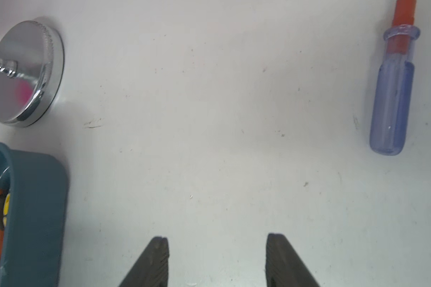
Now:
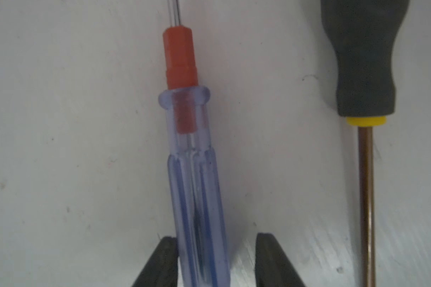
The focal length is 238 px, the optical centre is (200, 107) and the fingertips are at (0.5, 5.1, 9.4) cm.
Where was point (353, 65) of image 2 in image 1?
out of view
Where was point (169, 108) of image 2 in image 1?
[389, 39]
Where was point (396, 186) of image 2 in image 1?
out of view
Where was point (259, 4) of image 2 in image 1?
out of view
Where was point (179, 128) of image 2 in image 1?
[396, 48]
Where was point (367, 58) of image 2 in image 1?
out of view
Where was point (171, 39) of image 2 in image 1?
[401, 2]
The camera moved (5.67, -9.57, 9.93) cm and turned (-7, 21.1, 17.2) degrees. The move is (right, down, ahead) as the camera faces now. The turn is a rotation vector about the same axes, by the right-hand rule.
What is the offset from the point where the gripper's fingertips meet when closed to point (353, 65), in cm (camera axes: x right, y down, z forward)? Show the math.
Same point in image 1: out of view, so can't triangulate
Depth by eye ≈ 8.5 cm
Right of the camera = (x - centre x) * depth / focal length = (353 - 200) * 8.5 / 238 = 5.5 cm
Down from the camera = (y - centre y) * depth / focal length = (65 - 107) * 8.5 / 238 = -1.5 cm
Offset = (right, down, depth) - fingertips = (5.5, -1.5, 8.5) - (0.5, 5.1, 9.4) = (5.0, -6.6, -0.9) cm
Between the fingers? no
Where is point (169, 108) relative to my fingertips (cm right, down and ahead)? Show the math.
Same point in image 1: (389, 39)
Lens distortion: small
With the camera's turn undone = (389, 39) rotated by (7, -21.1, -17.2) degrees = (254, -14)
Shift in y = -14 - 108 = -122 px
Pixels from centre = -14 - 107 = -121 px
Depth = (focal length * move down - pixels from centre * move ahead) / shift = (238 * (-9.57) - (-121) * 9.93) / (-122) = (-2277.66 - (-1201.53)) / (-122) = -1076.13 / (-122) = 8.8 cm
Right of the camera = (x - centre x) * depth / focal length = (169 - 200) * 8.8 / 238 = -1.1 cm
Down from the camera = (y - centre y) * depth / focal length = (108 - 107) * 8.8 / 238 = 0.0 cm
Offset = (right, down, depth) - fingertips = (-1.1, 0.0, 8.8) - (0.5, 5.1, 9.4) = (-1.6, -5.1, -0.6) cm
Between the fingers? no
